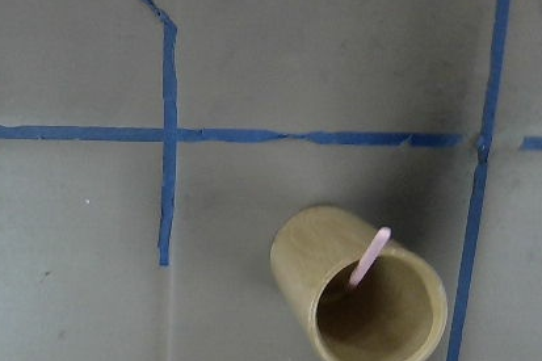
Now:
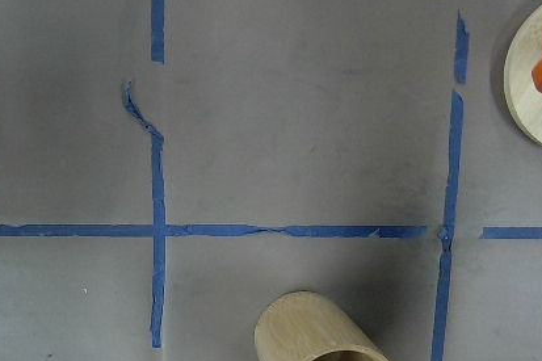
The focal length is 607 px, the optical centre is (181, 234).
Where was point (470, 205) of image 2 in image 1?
[511, 112]
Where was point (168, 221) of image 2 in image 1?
[180, 124]
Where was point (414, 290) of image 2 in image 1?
[445, 206]
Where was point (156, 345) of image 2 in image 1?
[164, 264]
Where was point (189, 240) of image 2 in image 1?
[203, 147]
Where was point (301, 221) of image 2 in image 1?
[326, 126]
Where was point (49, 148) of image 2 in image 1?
[47, 38]
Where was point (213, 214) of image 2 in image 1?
[229, 117]
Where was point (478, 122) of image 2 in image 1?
[525, 18]
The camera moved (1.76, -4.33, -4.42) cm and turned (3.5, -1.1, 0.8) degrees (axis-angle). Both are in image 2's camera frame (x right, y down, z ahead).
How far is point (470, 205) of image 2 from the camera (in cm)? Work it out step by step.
Same point in image 1: (511, 112)
Lens distortion: small
Without the rotation = (511, 112) rotated by (-3.5, 1.1, -0.8) degrees = (521, 144)
Disparity in y = 144 - 205 = -61 px
Pixels from centre = 144 - 234 = -90 px
Depth = (focal length * move down - pixels from centre * move ahead) / disparity = (607 * (-4.33) - (-90) * (-4.42)) / (-61) = (-2628.31 - 397.8) / (-61) = -3026.11 / (-61) = 49.6 cm
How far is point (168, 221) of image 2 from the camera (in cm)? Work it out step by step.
Same point in image 1: (180, 124)
Lens distortion: small
Without the rotation = (180, 124) rotated by (-3.5, 1.1, -0.8) degrees = (190, 162)
Disparity in y = 162 - 221 = -59 px
Pixels from centre = 162 - 234 = -72 px
Depth = (focal length * move down - pixels from centre * move ahead) / disparity = (607 * (-4.33) - (-72) * (-4.42)) / (-59) = (-2628.31 - 318.24) / (-59) = -2946.55 / (-59) = 49.9 cm
